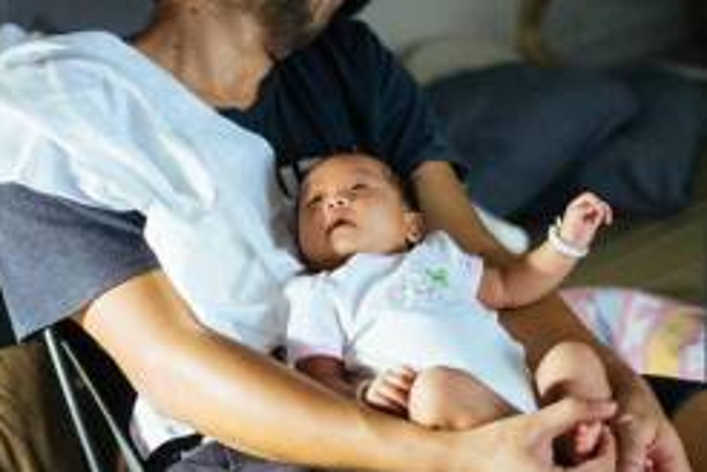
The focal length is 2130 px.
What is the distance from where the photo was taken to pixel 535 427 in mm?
1750

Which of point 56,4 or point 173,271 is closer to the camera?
point 173,271

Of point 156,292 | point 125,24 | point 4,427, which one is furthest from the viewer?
point 125,24

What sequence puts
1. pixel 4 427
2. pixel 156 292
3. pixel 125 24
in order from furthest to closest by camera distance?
pixel 125 24
pixel 4 427
pixel 156 292

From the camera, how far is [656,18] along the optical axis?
17.2 ft

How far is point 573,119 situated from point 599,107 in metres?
0.07

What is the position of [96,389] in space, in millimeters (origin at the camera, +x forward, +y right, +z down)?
(2085, -245, 147)

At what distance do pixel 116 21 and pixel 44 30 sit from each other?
11 cm

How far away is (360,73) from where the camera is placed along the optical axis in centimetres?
219

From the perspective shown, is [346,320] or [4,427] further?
[4,427]

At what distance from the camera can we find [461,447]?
1776mm

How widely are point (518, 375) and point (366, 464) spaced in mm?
187

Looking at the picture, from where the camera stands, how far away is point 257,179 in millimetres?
2000

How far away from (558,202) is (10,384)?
1.46 meters

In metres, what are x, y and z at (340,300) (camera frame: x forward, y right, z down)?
(1.94, -0.01, 0.06)

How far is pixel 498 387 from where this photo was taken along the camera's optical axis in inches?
74.3

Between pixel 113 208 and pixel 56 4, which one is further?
pixel 56 4

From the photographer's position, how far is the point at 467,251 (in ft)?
6.89

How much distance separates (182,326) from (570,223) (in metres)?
0.36

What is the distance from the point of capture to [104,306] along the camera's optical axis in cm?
191

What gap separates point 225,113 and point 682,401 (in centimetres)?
51

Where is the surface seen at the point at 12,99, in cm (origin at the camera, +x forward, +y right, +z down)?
(193, -30, -12)

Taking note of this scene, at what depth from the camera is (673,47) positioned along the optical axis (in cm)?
525
